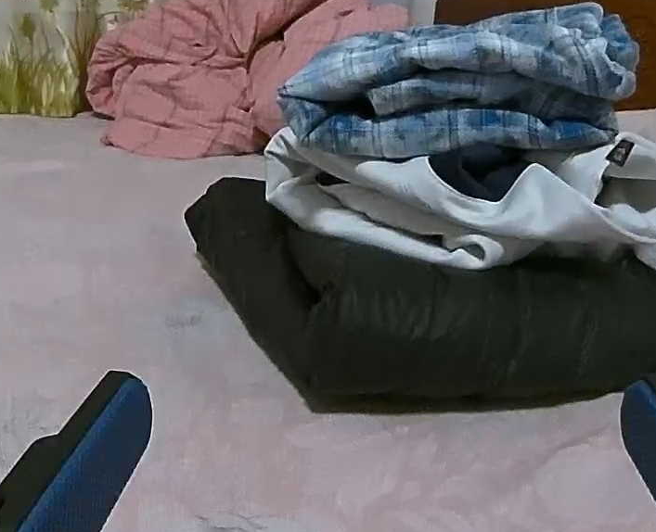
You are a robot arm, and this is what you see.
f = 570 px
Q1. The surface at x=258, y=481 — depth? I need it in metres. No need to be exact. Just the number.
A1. 0.23

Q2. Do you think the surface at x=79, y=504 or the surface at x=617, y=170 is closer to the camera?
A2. surface at x=79, y=504

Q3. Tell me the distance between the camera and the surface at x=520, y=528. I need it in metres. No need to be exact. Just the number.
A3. 0.21

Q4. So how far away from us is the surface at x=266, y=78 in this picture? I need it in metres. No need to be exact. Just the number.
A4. 0.88

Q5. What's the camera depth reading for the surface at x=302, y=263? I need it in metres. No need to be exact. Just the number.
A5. 0.32

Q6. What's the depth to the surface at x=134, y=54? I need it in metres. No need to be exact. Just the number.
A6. 1.00

